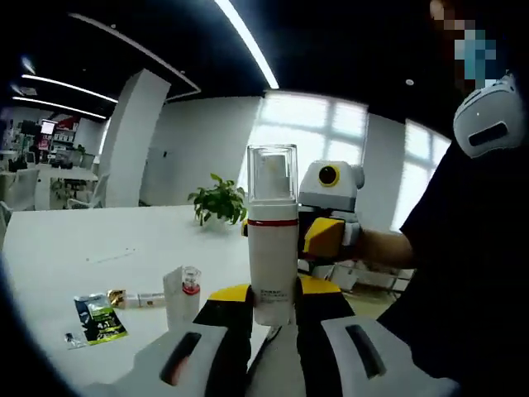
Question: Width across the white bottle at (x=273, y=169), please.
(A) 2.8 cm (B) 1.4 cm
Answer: A

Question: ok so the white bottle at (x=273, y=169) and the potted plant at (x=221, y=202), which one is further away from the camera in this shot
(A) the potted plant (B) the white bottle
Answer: A

